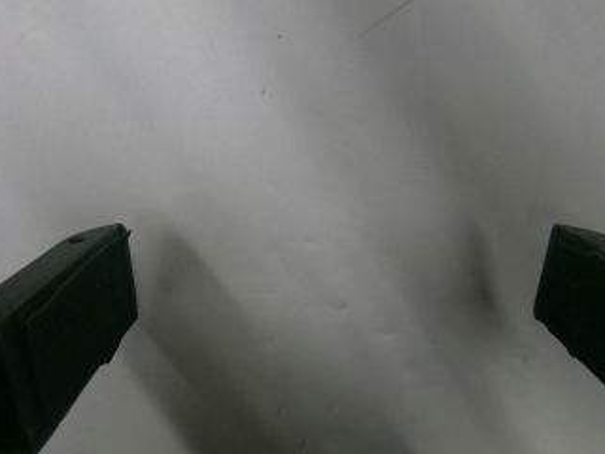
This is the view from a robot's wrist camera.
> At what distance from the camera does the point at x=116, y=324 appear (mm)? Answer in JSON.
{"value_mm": 80}
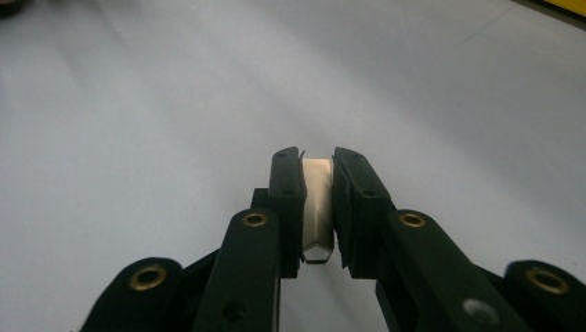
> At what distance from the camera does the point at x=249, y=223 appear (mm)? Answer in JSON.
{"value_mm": 69}
